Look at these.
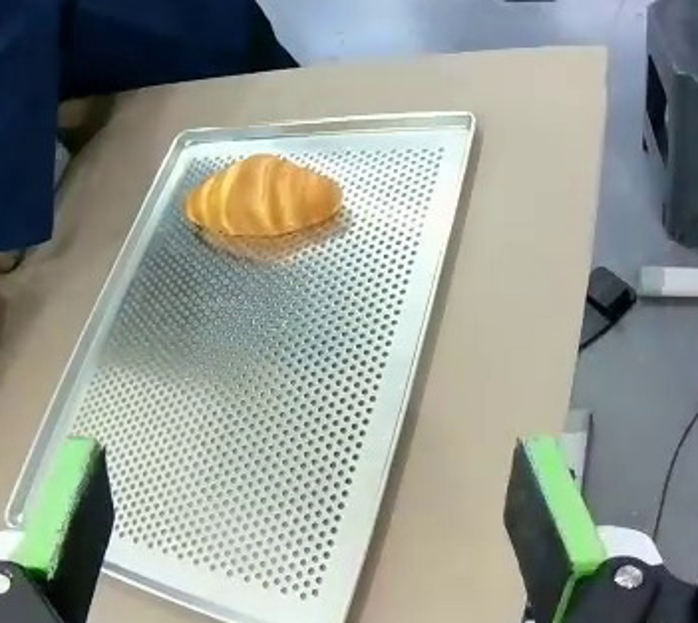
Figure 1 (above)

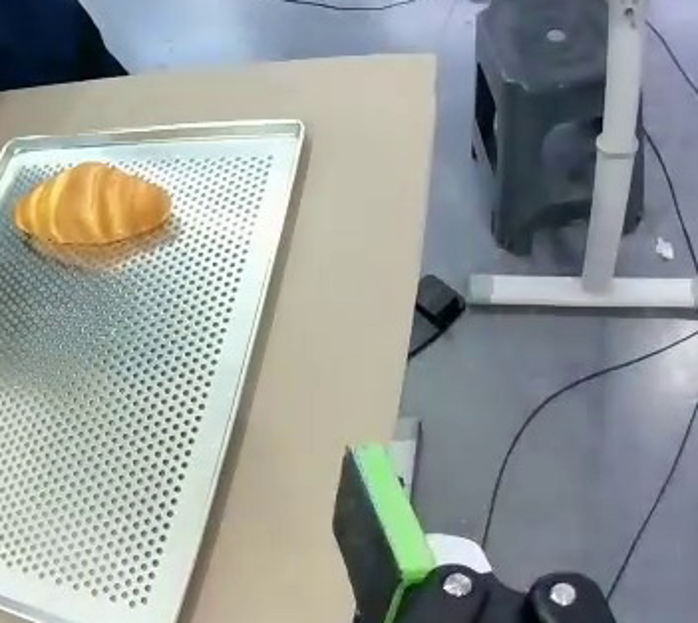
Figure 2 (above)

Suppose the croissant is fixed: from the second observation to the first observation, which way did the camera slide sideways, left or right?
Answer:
left
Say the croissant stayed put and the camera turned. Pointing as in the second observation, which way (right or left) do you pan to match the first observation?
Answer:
left
